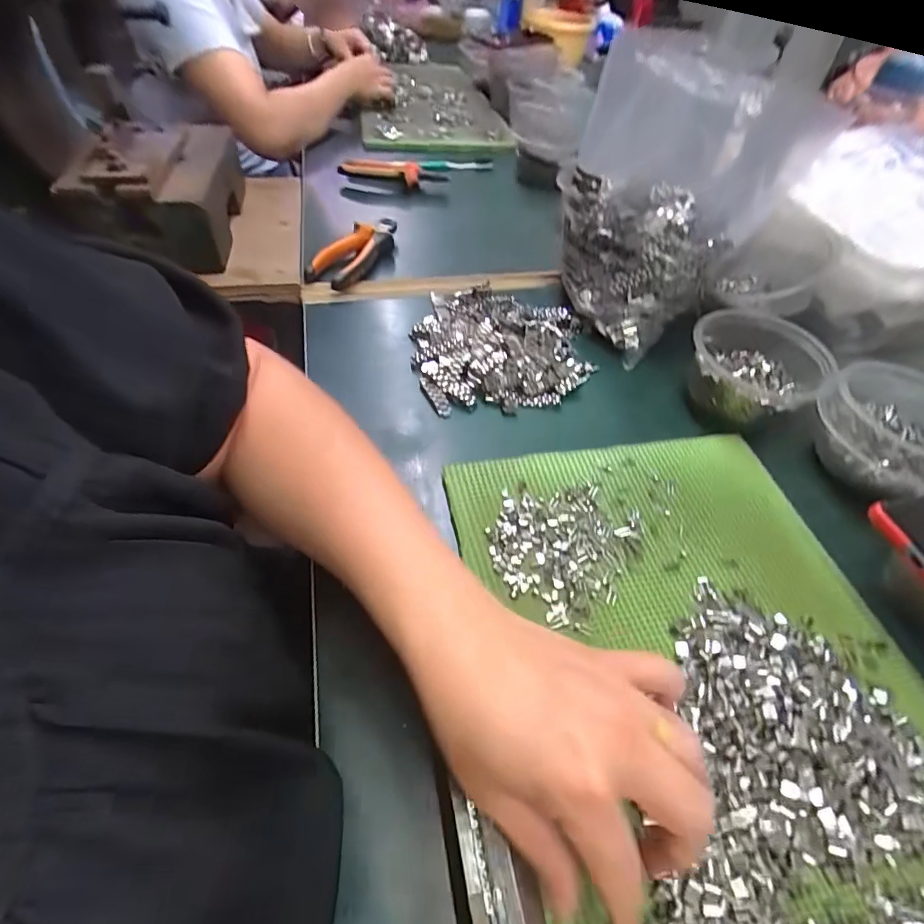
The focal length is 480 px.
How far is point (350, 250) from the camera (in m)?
0.54
